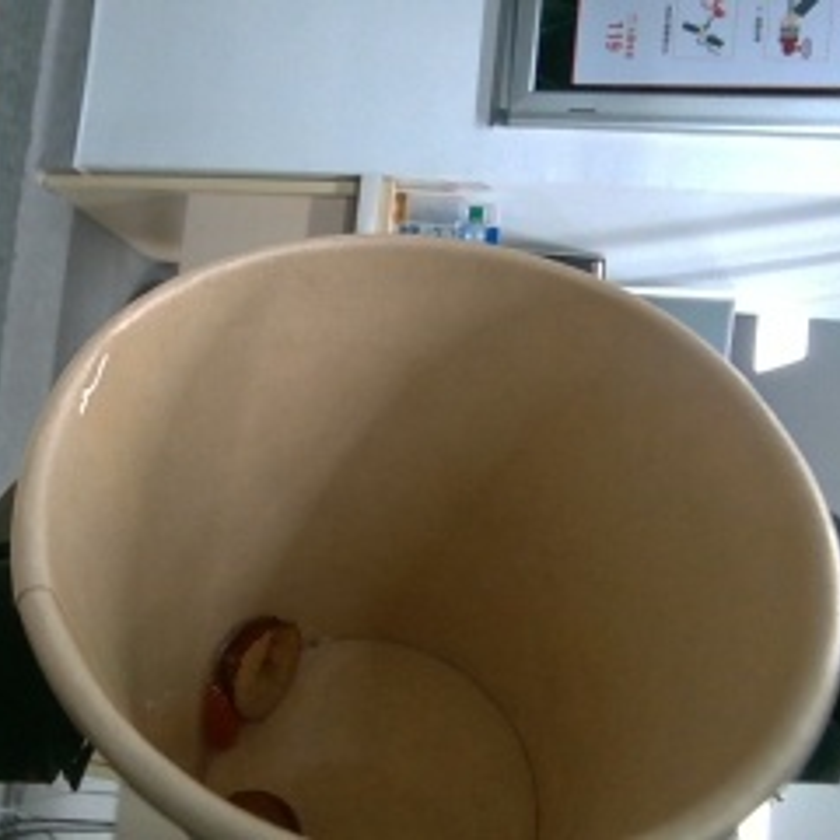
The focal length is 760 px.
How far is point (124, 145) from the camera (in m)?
1.55
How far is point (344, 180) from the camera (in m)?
1.46
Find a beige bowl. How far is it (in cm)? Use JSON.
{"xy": [393, 442], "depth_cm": 12.2}
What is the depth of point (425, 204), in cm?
150.0
